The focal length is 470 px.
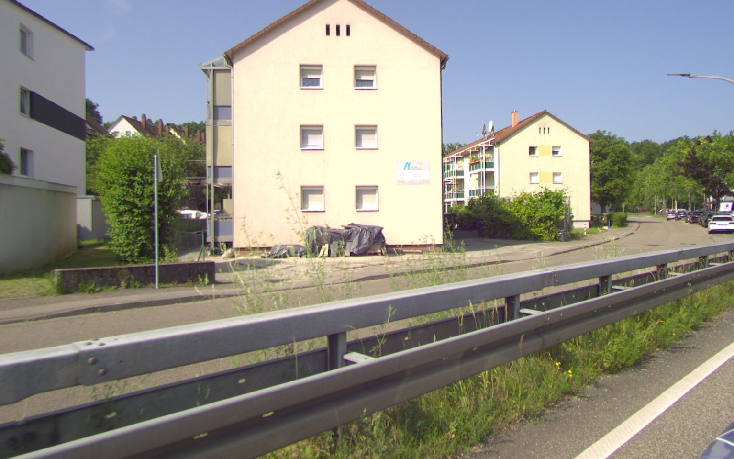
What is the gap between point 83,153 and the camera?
29.4 meters

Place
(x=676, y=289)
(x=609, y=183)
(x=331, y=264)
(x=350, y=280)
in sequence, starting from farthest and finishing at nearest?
(x=609, y=183) → (x=331, y=264) → (x=350, y=280) → (x=676, y=289)

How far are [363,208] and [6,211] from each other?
42.7ft

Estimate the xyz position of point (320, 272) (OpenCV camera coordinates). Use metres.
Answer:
(-1.41, 1.24, 14.44)

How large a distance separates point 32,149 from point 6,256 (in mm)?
14104

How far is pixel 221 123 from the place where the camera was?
2165 centimetres

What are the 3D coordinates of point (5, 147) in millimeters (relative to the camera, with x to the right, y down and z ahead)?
(-15875, -3463, 20161)

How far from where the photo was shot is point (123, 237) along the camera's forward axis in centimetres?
1389

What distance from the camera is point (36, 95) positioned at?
23.0 m

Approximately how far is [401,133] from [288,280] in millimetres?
10569

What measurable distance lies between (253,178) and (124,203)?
7.33 meters

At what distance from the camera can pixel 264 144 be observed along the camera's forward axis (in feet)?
67.3

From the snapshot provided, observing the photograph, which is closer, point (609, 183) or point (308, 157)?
point (308, 157)

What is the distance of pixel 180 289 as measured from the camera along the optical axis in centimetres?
1052

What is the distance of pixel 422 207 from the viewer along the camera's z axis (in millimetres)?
21399

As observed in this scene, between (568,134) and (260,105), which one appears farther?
(568,134)

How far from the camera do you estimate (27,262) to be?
41.7ft

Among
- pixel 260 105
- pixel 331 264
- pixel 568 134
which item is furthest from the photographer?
pixel 568 134

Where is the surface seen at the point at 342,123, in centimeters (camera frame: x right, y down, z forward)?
(-110, -452, 2084)

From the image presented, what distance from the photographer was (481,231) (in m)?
32.1

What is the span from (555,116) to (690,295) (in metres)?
44.8

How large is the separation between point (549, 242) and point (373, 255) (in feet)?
41.1

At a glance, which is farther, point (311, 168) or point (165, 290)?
point (311, 168)
